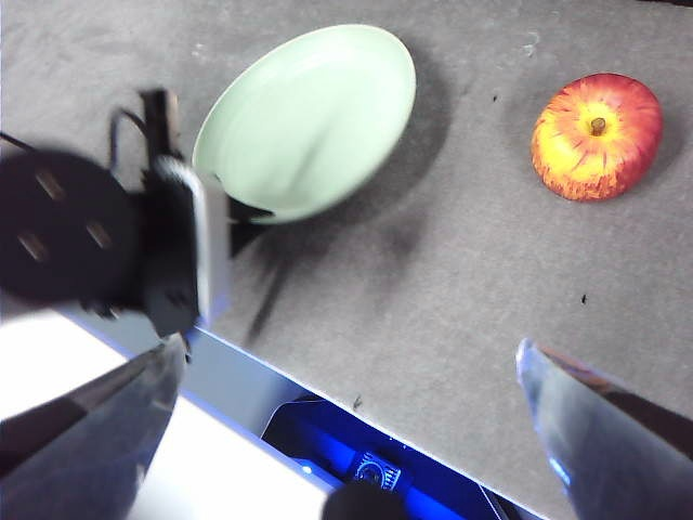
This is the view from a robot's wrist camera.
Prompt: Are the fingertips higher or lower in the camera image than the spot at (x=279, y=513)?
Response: higher

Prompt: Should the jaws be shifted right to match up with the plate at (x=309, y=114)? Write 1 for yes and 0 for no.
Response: 0

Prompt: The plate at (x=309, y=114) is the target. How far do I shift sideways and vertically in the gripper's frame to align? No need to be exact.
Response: 4 cm left / 4 cm up

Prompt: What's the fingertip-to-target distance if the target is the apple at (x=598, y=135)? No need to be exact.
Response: 22 cm

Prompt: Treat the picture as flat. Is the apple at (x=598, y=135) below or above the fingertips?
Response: above

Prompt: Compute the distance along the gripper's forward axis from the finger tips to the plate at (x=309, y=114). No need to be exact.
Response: 33 cm

